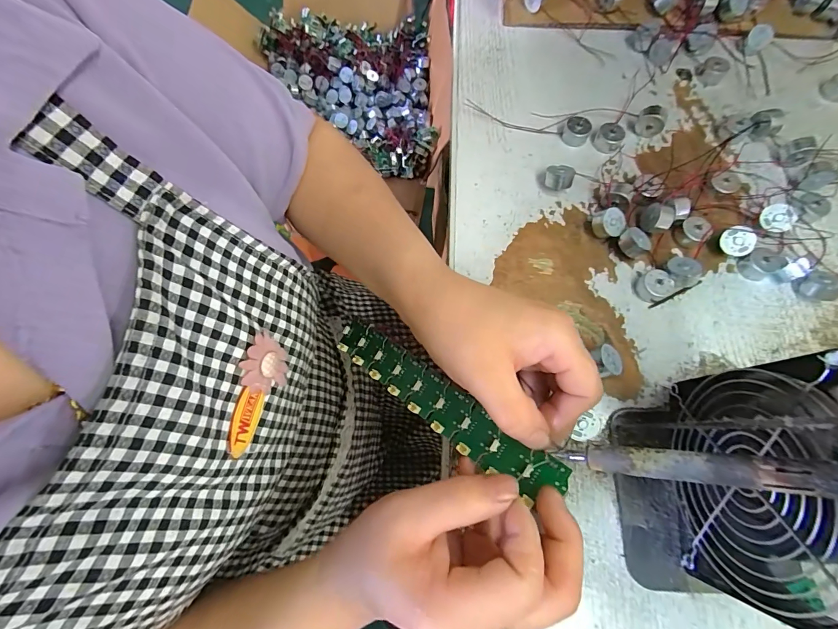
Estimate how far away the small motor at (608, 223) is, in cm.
30.5
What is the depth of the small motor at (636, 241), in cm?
29.9
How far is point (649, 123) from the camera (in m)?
0.332
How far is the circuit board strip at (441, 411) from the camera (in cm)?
24.9
